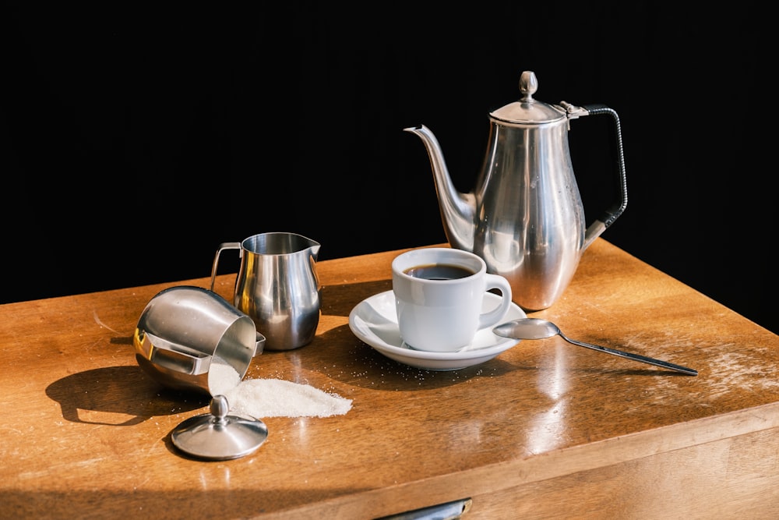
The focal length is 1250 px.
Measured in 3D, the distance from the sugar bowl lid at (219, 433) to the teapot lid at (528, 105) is 17 inches.
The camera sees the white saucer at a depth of 42 inches.
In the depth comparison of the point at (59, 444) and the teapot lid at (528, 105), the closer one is the point at (59, 444).
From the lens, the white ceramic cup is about 42 inches away.
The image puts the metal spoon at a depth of 44 inches.
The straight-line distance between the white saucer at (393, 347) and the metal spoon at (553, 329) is 6 inches.
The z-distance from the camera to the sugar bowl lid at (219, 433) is 38 inches.
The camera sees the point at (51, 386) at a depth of 42 inches.
